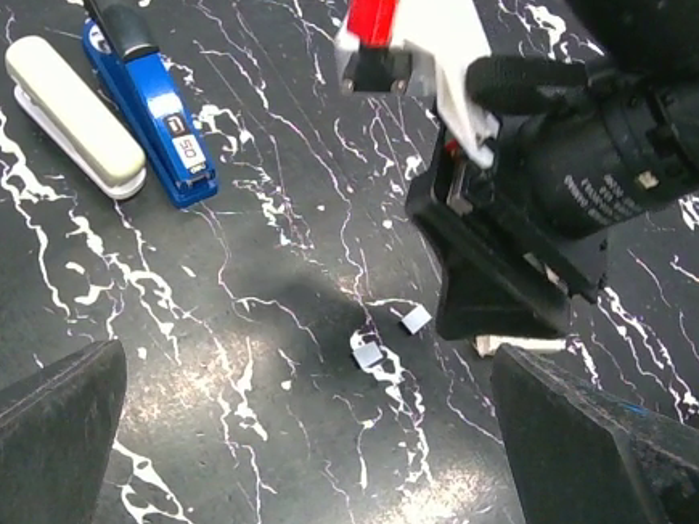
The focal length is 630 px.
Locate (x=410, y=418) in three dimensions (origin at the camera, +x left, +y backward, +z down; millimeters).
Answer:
(-39, -408, 102)

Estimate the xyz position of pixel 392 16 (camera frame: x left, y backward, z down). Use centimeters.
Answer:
(-1.6, -23.4, -9.0)

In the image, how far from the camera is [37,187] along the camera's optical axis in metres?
0.391

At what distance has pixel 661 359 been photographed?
0.477 metres

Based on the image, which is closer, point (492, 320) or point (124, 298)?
point (492, 320)

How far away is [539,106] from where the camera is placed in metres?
0.246

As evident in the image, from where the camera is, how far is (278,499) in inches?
14.51

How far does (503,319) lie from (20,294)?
279 mm

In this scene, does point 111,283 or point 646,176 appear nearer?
point 646,176

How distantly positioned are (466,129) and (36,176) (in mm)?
288

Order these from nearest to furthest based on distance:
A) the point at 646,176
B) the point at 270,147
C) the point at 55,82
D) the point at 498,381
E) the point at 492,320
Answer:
the point at 498,381 → the point at 646,176 → the point at 492,320 → the point at 55,82 → the point at 270,147

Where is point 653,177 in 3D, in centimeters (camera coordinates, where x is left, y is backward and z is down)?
(-10.9, -23.2, -3.0)

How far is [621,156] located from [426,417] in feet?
0.760

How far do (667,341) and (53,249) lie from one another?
441 mm

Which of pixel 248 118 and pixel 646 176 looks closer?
pixel 646 176

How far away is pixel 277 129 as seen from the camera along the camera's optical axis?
17.85 inches

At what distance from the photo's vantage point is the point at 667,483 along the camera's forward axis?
0.078 m

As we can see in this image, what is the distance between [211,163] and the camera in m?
0.394

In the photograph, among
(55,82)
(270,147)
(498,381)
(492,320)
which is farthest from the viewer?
(270,147)

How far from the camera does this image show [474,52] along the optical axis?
0.788 feet

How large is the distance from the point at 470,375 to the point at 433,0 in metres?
0.264

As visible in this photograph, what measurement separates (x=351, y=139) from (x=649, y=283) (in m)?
0.257

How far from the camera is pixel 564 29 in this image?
56.6 cm
